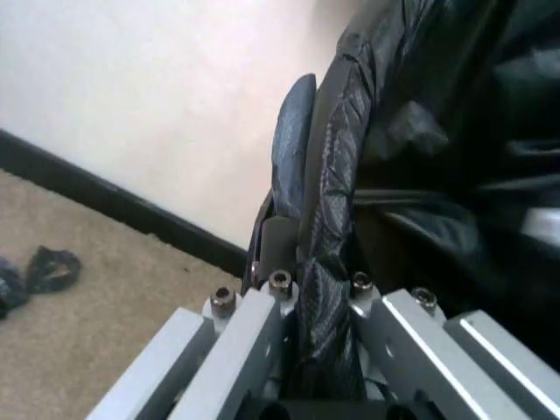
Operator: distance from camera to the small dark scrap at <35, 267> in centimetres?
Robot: 39.4
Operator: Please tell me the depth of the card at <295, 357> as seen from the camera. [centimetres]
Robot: Can't see any card
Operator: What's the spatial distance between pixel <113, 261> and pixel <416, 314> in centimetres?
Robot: 48.3
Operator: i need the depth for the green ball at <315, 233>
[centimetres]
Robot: Green ball not visible
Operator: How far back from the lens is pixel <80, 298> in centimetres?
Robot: 39.8
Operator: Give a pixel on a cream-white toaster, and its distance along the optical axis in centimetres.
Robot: Can't see any cream-white toaster
